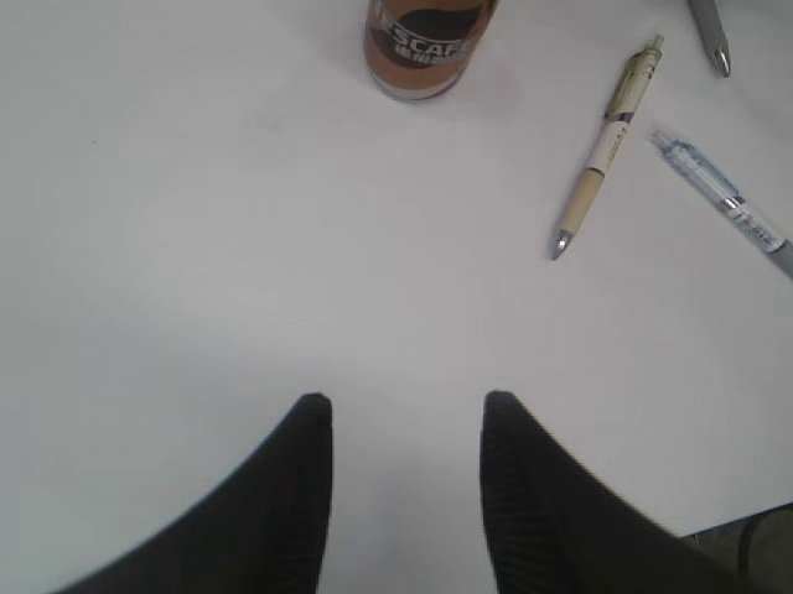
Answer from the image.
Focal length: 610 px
Operator: If the end effector should aim straight at the coffee bottle, what in-plane move is needed?
Robot: Roughly 0.8 cm right and 7.2 cm up.
Operator: Left or right: which way must the jaws travel to line up with the beige pen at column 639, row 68?
Robot: Right, as far as I can tell.
Operator: Suppose you drive the end effector forward by 10 cm. Would you still come up short of the beige pen? (Y/N)
Robot: Y
Operator: how far forward must the claw go to be level with the coffee bottle
Robot: Something like 19.2 cm.
Operator: In the hand cam, gripper up or down to aim squarely at the beige pen?
Robot: Go up.
